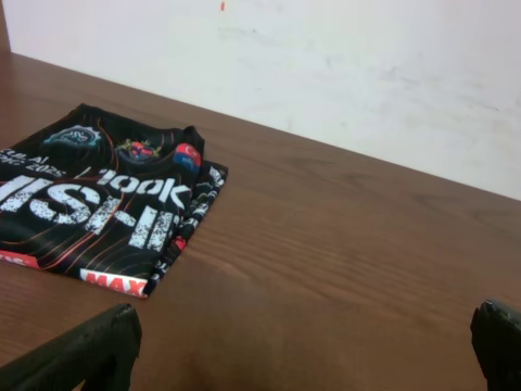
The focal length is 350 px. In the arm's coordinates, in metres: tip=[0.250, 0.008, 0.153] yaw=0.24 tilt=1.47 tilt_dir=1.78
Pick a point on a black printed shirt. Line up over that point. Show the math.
Black printed shirt: pixel (89, 201)
Going straight down, the gripper lands: below the picture
Error right in the picture ≈ -0.155 m
Error up in the picture ≈ 0.188 m
Picture right, in the arm's axes = (cos(yaw), sin(yaw)) = (cos(0.24), sin(0.24)) = (0.971, 0.238)
Picture up, in the arm's axes = (-sin(yaw), cos(yaw)) = (-0.238, 0.971)
Move = error right * picture right + error up * picture up = -0.155 * (0.971, 0.238) + 0.188 * (-0.238, 0.971) = (-0.195, 0.146) m
Goal = tip + move = (0.250, 0.008) + (-0.195, 0.146) = (0.055, 0.154) m
Length of the move = sqrt((-0.195)^2 + 0.146^2) = 0.244 m
Lined up before the move (within 0.02 m)? 0.244 >= 0.02, so no
